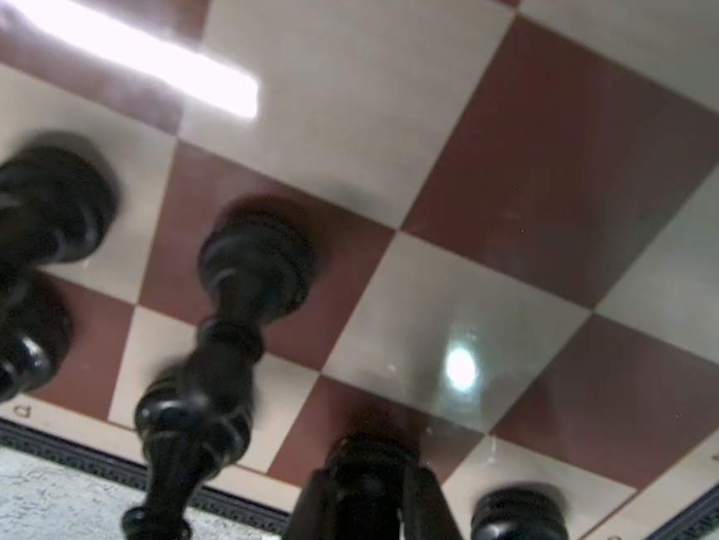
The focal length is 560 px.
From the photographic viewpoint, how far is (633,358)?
0.088 metres

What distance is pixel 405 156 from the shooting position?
0.069 m

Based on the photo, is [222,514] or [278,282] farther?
[222,514]

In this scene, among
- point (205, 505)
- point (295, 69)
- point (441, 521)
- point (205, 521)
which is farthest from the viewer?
point (205, 521)

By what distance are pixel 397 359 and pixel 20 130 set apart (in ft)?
0.204

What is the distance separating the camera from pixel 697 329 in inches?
3.26

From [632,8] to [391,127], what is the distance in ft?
0.094

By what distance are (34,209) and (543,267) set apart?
0.067 metres

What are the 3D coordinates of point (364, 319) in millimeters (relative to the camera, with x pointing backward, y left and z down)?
(-87, -1, 6)

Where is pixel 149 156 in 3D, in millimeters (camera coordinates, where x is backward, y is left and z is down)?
(-73, 27, -14)

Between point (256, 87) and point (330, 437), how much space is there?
0.210 ft

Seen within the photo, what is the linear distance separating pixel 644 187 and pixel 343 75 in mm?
39

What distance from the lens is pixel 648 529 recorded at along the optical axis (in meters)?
0.116

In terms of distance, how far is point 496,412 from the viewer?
9.8 cm

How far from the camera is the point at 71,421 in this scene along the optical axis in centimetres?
11.2

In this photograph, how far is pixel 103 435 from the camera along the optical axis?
0.113m

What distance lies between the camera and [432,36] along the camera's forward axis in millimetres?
59

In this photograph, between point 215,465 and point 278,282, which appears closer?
point 278,282

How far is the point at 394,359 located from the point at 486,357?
1.4cm

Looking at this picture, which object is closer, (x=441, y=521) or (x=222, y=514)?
(x=441, y=521)

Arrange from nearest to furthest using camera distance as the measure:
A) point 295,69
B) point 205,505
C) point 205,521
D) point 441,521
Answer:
1. point 295,69
2. point 441,521
3. point 205,505
4. point 205,521

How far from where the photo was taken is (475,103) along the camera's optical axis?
0.210ft

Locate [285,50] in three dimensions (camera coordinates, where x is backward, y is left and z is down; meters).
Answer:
(-0.062, 0.008, -0.024)
